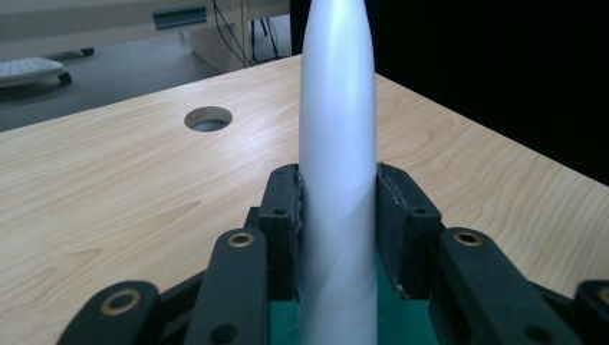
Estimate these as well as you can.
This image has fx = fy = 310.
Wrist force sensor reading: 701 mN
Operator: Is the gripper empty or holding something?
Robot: The gripper is holding a smooth white object between its fingers.
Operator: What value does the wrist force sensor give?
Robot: The wrist force sensor reads 701 mN.
Operator: For the spot at pixel column 391, row 153 and the tube at column 338, row 173, whose distance to the camera is larger?
Robot: The spot at pixel column 391, row 153
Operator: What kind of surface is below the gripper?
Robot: A light wood-look desk or table
Operator: When you look at this photo, can you tell me which of the two, the spot at pixel column 319, row 285 or the spot at pixel column 72, row 183, is positioned farther away from the camera that took it?
Robot: The spot at pixel column 72, row 183
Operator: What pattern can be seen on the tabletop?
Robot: The tabletop has a pale wood-grain pattern.
Operator: Guess how far the spot at pixel column 183, row 30 is from the lens. Use cm.
Robot: Approximately 126.2 centimeters
Operator: Does the gap between the lens and the spot at pixel column 39, row 88 exceed 100 centimeters? (yes/no)
Robot: Yes
